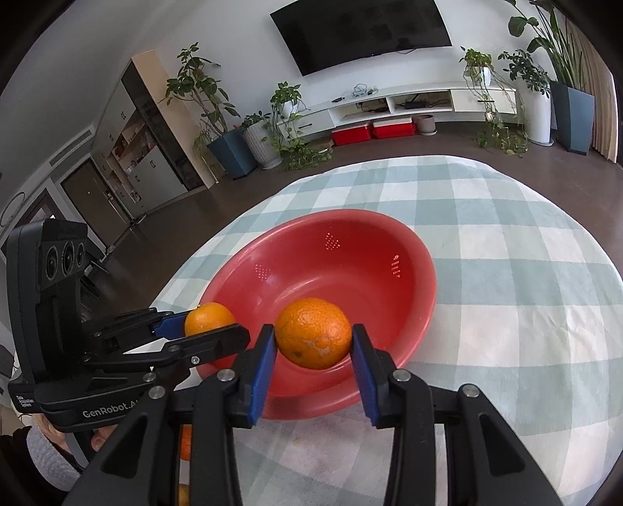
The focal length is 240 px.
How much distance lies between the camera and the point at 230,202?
2.068 m

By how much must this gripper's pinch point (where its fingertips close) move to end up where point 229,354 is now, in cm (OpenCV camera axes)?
(-5.1, 1.4, 0.4)

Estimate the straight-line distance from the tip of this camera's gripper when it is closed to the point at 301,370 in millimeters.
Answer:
75

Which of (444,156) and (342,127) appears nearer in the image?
(444,156)

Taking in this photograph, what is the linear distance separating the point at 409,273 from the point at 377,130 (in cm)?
201.6

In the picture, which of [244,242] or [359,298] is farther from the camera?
[244,242]

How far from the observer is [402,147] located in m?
1.525

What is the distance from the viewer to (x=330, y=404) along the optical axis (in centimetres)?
10.6

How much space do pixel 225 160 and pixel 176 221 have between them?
94.3 cm

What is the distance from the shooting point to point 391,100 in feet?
4.775

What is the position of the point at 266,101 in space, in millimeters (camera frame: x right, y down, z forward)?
(-461, -1694, 1922)

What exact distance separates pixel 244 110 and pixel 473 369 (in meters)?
2.739

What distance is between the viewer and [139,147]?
9.214ft

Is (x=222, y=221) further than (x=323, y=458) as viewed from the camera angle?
Yes

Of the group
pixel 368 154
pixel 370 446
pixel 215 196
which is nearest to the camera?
pixel 370 446

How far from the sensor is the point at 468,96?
1.052 meters

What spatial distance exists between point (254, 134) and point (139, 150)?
8.534ft

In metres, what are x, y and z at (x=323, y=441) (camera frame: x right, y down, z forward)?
(0.008, 0.124, 0.140)

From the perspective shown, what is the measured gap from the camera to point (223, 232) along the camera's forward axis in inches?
17.28

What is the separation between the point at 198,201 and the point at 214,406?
305.6 cm

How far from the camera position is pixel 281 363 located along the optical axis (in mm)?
197

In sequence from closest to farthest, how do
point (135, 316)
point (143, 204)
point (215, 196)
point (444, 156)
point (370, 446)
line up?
point (370, 446) < point (135, 316) < point (444, 156) < point (215, 196) < point (143, 204)

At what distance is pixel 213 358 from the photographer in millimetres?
123

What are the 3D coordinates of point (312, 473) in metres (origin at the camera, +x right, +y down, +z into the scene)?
(0.000, 0.144, 0.125)

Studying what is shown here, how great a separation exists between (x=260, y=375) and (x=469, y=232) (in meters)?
0.246

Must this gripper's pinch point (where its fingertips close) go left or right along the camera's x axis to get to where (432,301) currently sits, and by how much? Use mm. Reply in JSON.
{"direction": "right", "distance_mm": 68}

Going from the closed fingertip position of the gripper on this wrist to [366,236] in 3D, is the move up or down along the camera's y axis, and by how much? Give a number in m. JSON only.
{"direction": "up", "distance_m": 0.068}
